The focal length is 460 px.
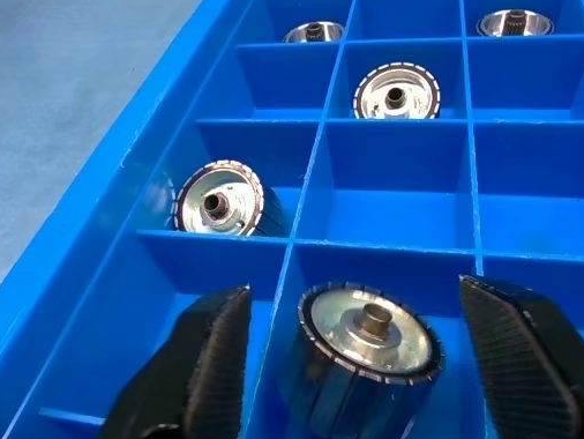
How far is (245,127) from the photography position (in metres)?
0.183

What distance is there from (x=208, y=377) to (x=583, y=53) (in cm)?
20.6

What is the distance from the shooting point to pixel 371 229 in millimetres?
182

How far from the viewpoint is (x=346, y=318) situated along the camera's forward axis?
124 mm

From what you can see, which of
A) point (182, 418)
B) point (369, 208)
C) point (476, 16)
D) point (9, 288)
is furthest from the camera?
point (476, 16)

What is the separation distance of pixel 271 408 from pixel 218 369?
0.172 feet

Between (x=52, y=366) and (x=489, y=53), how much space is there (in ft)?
0.674

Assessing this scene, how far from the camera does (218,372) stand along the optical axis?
78mm

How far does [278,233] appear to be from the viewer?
170 millimetres

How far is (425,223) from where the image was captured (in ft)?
0.587

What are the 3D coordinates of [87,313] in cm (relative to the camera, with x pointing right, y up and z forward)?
(-5.6, -2.6, 12.5)

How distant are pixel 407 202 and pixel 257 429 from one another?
11.1cm

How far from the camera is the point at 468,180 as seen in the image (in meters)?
0.158

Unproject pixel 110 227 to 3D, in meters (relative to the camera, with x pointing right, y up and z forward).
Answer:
(-0.054, -0.002, 0.136)

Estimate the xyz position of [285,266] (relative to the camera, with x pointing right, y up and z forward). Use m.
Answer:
(-0.002, -0.014, 0.134)

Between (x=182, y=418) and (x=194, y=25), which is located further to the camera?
(x=194, y=25)

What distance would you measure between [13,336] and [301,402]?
7.2cm

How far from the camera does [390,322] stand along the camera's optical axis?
12.2 centimetres

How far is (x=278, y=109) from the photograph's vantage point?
23.6 cm

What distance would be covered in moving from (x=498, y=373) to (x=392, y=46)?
0.163 m

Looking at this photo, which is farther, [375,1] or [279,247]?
[375,1]

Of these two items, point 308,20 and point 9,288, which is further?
point 308,20

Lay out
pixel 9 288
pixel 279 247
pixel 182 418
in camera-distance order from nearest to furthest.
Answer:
pixel 182 418
pixel 9 288
pixel 279 247
